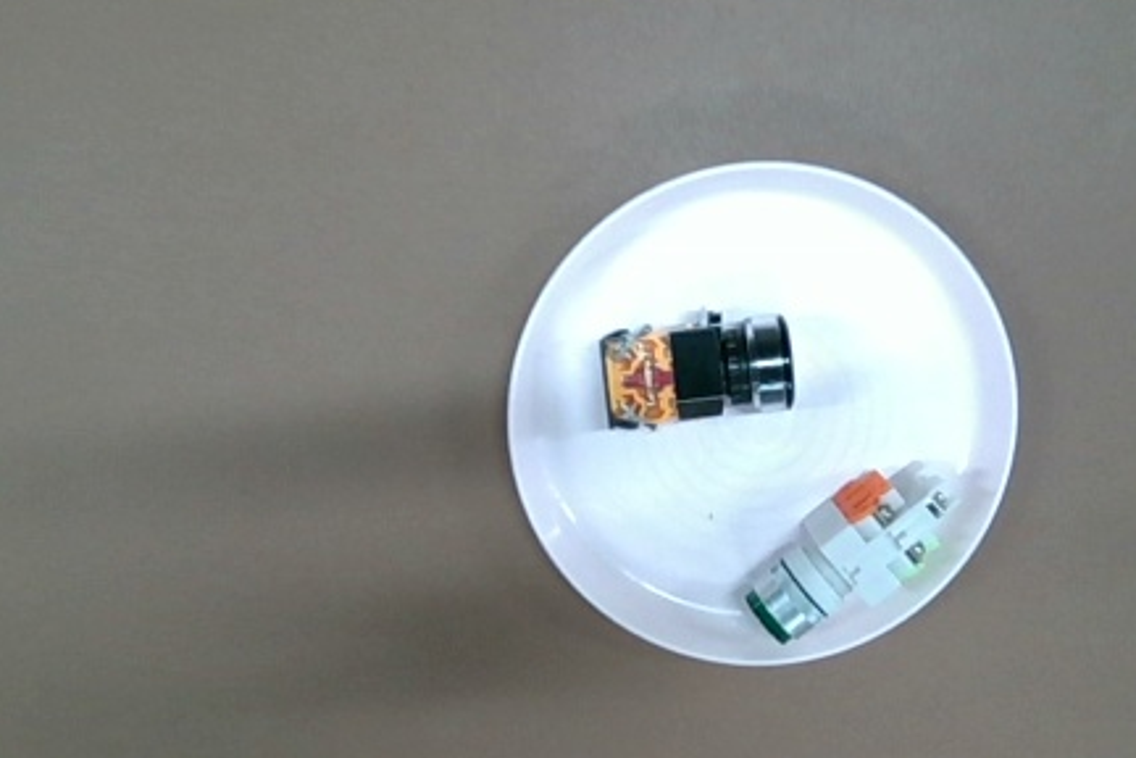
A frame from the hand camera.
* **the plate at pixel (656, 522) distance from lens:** 0.391 m.
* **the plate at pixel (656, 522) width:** 0.186 m.
